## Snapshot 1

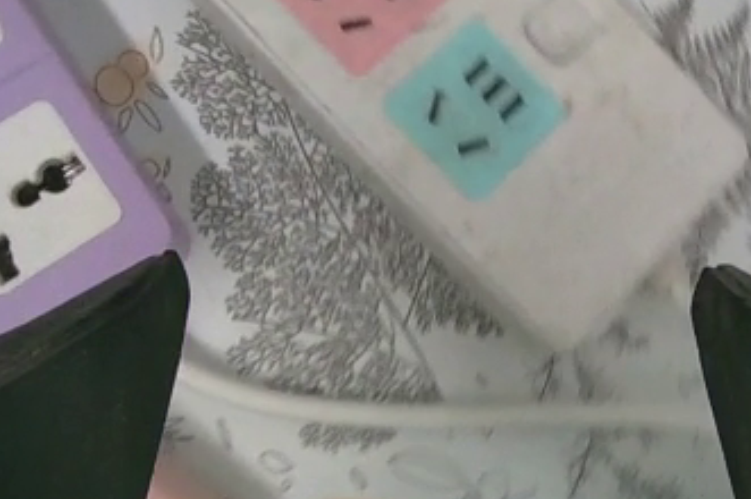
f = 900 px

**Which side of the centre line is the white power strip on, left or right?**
right

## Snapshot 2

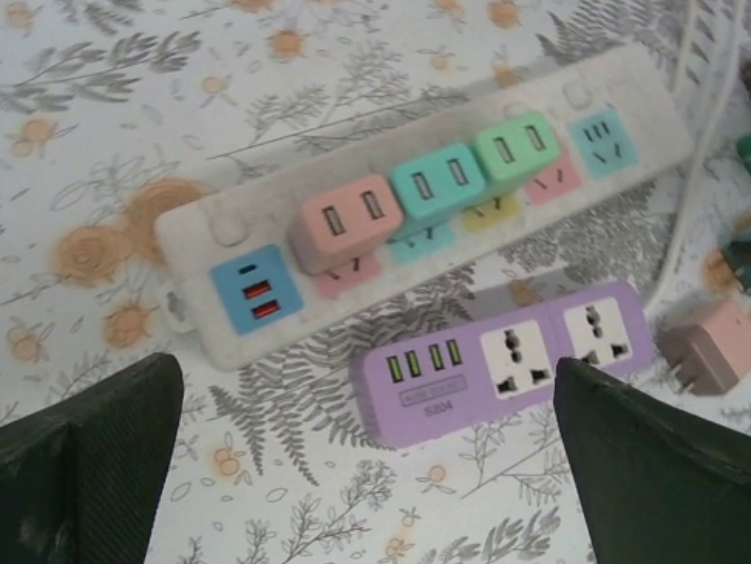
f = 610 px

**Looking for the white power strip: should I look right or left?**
right

